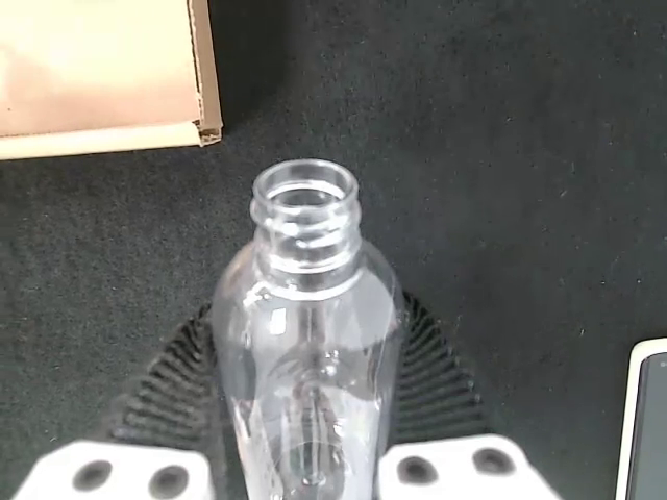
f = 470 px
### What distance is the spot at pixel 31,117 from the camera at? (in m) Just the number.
0.193

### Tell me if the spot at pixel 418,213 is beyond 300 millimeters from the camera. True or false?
False.

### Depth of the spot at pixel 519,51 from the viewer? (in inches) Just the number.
7.9

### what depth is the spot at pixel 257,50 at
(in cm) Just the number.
19.4

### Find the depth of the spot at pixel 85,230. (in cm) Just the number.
20.8

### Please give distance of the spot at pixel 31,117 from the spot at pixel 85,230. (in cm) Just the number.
5.0

